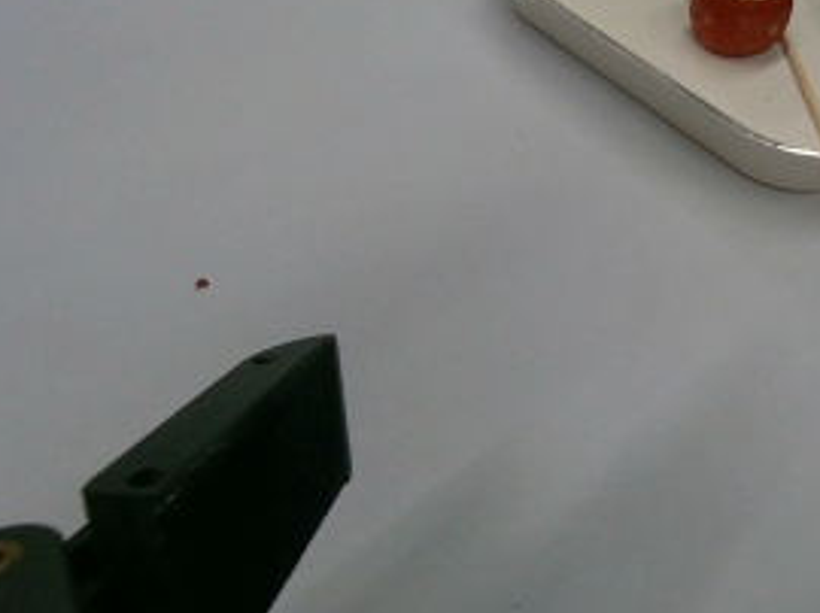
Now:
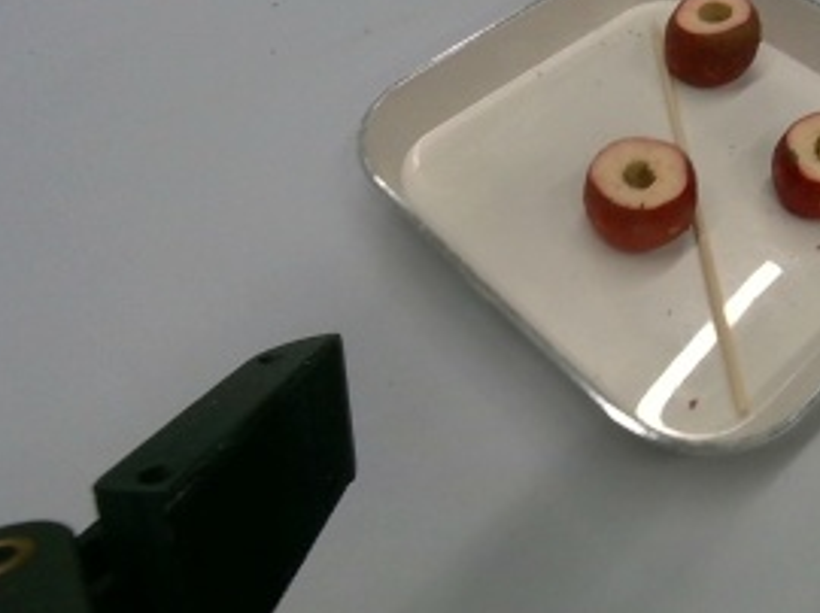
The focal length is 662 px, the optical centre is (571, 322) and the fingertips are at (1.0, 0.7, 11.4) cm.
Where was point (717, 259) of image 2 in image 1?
[805, 68]
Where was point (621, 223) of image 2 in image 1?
[729, 16]
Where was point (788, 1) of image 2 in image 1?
out of view
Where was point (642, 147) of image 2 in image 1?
out of view
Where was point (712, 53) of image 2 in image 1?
out of view
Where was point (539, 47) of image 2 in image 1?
out of view
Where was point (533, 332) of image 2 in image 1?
[651, 88]
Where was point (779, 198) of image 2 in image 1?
out of view
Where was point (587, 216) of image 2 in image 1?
[695, 22]
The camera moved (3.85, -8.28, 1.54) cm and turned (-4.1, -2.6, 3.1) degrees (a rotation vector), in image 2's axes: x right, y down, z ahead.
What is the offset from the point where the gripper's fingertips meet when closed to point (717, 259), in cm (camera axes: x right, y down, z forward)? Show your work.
Match in image 1: (805, 68)
Lens distortion: small
With the camera's turn undone = (805, 68) rotated by (4.1, 2.6, -3.1) degrees = (831, -7)
Shift in y = -7 − 259 = -266 px
Pixels from centre = -7 − 322 = -329 px
Depth = (focal length × move down − pixels from centre × move ahead) / shift = (662 × (-8.28) − (-329) × 1.54) / (-266) = (-5481.36 − (-506.66)) / (-266) = -4974.7 / (-266) = 18.7 cm
Right of the camera = (x − centre x) × depth / focal length = (717 − 571) × 18.7 / 662 = 4.1 cm
Down from the camera = (y − centre y) × depth / focal length = (259 − 322) × 18.7 / 662 = -1.8 cm
Offset = (right, down, depth) − fingertips = (4.1, -1.8, 18.7) − (1.0, 0.7, 11.4) = (3.1, -2.5, 7.3) cm
Between the fingers? no
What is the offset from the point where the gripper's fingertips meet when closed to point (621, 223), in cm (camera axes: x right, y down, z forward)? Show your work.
Match in image 1: (729, 16)
Lens distortion: small
With the camera's turn undone = (729, 16) rotated by (4.1, 2.6, -3.1) degrees = (749, -57)
Shift in y = -57 − 223 = -280 px
Pixels from centre = -57 − 322 = -379 px
Depth = (focal length × move down − pixels from centre × move ahead) / shift = (662 × (-8.28) − (-379) × 1.54) / (-280) = (-5481.36 − (-583.66)) / (-280) = -4897.7 / (-280) = 17.5 cm
Right of the camera = (x − centre x) × depth / focal length = (621 − 571) × 17.5 / 662 = 1.3 cm
Down from the camera = (y − centre y) × depth / focal length = (223 − 322) × 17.5 / 662 = -2.6 cm
Offset = (right, down, depth) − fingertips = (1.3, -2.6, 17.5) − (1.0, 0.7, 11.4) = (0.3, -3.3, 6.1) cm
Between the fingers? no
